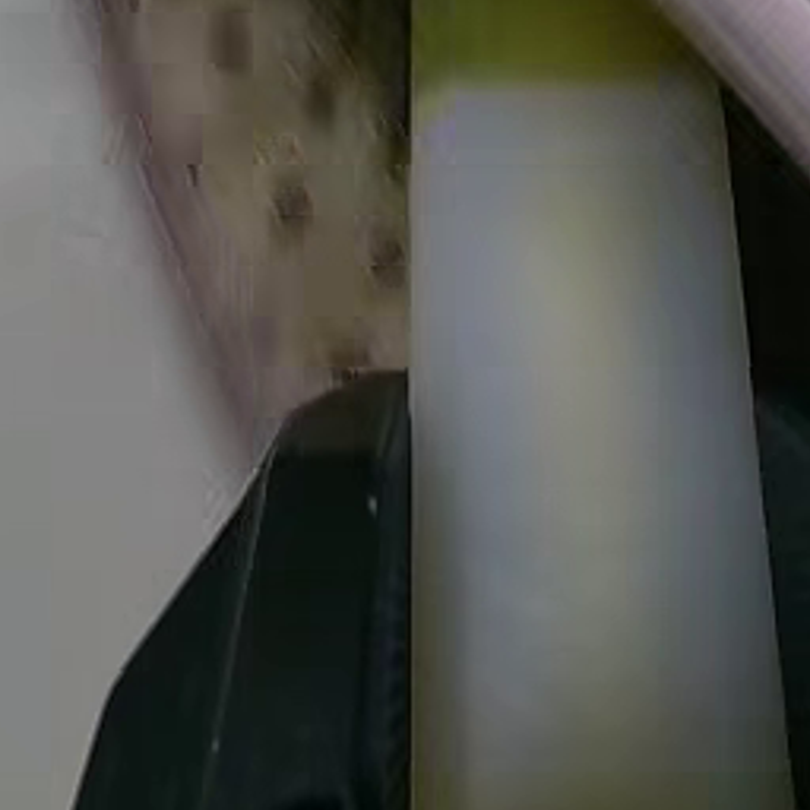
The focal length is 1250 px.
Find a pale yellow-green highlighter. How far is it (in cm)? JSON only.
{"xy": [567, 542], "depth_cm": 7.6}
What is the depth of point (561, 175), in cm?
8.6
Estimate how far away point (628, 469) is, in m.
0.078
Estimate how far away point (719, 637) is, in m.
0.074
